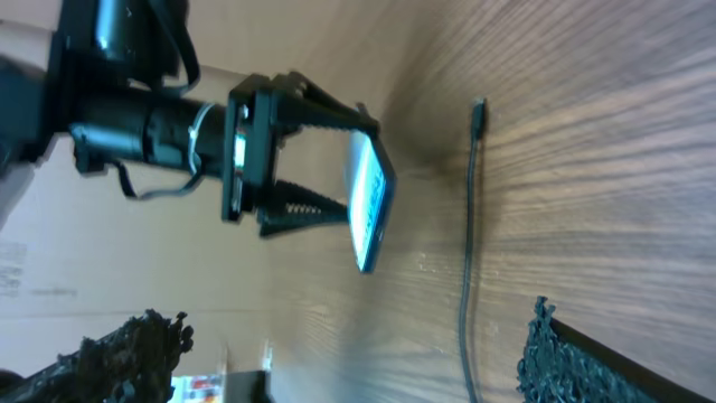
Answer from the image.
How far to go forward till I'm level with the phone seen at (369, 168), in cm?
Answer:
The axial distance from the jaws to the phone seen at (369, 168) is 15.7 cm.
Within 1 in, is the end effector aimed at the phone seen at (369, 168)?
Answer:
yes
